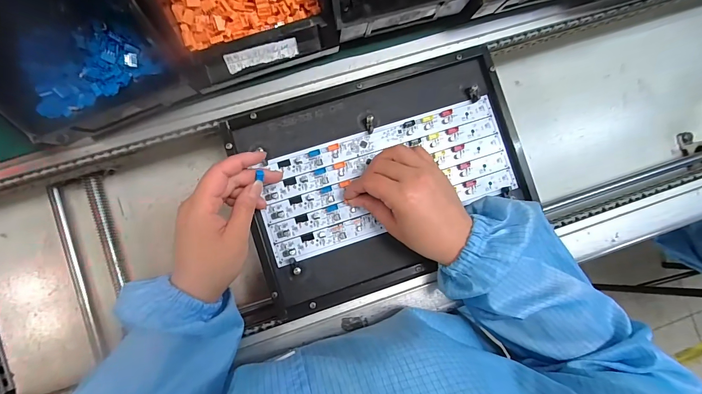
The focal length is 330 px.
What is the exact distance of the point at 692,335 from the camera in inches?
47.42

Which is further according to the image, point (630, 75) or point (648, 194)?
point (630, 75)

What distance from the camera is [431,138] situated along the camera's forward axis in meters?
0.40

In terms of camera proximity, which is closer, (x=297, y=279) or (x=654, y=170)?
(x=297, y=279)

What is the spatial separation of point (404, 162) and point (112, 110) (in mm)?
292

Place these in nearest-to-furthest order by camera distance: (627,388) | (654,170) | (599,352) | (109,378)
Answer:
1. (627,388)
2. (109,378)
3. (599,352)
4. (654,170)

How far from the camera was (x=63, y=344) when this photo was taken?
1.487ft

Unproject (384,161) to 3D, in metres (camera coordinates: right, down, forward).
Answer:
(0.035, -0.038, 0.351)

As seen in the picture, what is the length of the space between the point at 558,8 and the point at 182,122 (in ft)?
1.51

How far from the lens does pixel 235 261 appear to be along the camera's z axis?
30.9 centimetres

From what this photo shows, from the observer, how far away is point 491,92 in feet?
1.31

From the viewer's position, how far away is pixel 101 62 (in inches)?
12.90

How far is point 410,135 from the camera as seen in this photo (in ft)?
1.29

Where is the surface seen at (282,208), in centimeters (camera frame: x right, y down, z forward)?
(-7.8, 1.3, 37.8)

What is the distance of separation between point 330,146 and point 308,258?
130mm

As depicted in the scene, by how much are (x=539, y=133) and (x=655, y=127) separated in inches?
7.25

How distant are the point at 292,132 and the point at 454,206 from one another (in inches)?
7.73

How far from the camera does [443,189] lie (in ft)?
1.09

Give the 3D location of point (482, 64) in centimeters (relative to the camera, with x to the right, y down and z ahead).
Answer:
(15.7, -15.9, 39.8)

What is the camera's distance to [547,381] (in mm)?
236

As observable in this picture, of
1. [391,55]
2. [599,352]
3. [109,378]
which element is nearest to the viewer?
[109,378]

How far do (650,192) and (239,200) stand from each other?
49.1cm

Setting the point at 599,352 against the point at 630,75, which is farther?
the point at 630,75
